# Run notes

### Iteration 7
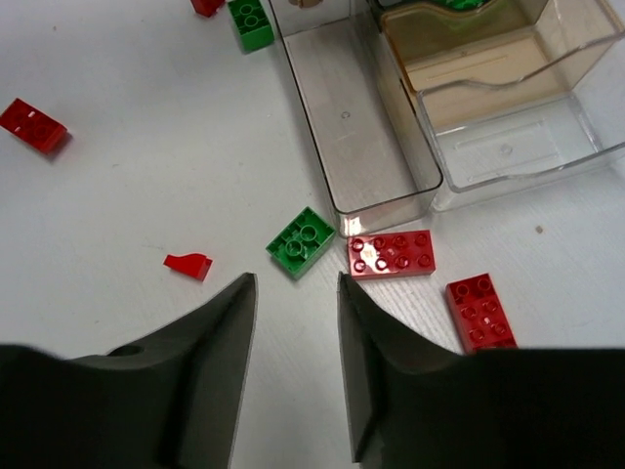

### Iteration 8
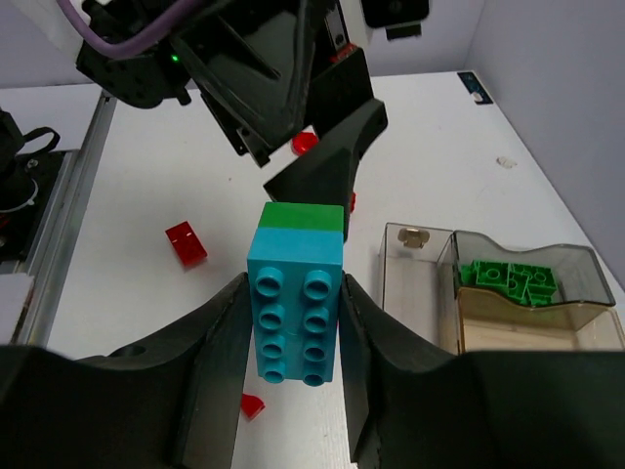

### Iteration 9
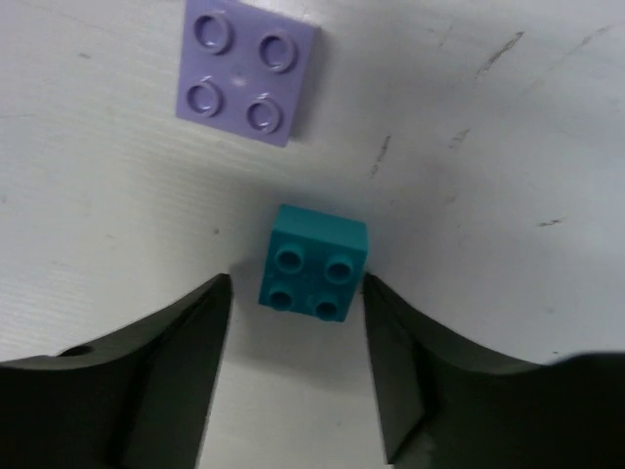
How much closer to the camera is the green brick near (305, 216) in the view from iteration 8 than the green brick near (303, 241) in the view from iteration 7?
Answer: 15.9 cm
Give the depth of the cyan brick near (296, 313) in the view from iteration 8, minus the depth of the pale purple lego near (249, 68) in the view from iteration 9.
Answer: 4.6 cm
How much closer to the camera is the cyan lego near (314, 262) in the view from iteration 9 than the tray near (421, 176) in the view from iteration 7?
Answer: 18.1 cm
